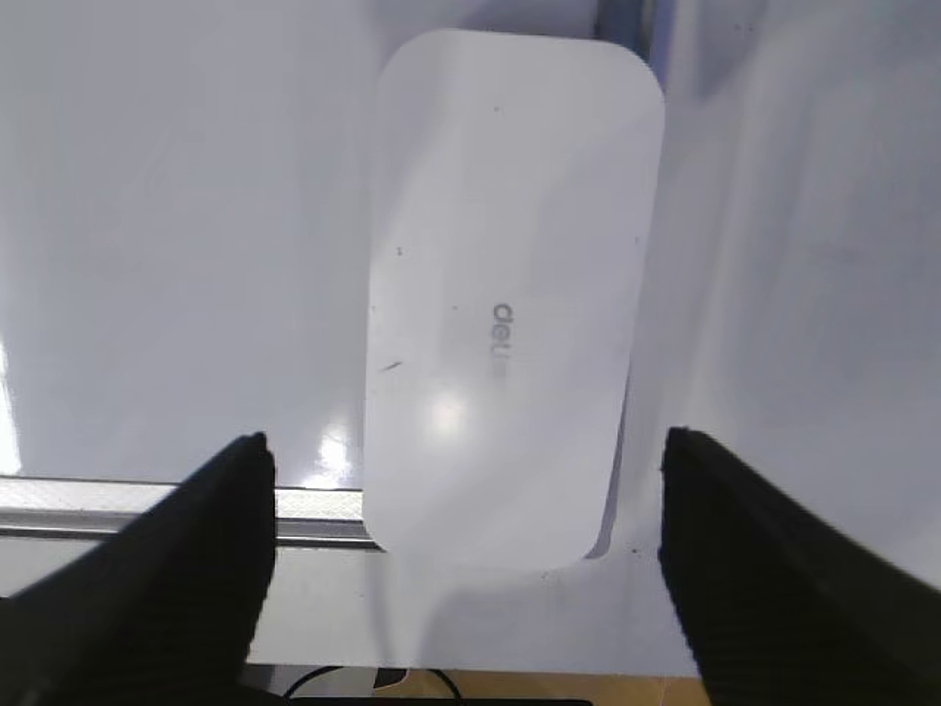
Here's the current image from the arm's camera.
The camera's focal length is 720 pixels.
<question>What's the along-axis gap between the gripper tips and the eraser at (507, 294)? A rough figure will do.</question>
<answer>0.05 m</answer>
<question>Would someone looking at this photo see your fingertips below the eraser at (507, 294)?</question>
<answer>yes</answer>
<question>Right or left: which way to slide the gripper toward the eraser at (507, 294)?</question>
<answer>right</answer>
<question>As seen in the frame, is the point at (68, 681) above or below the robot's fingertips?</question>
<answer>below</answer>
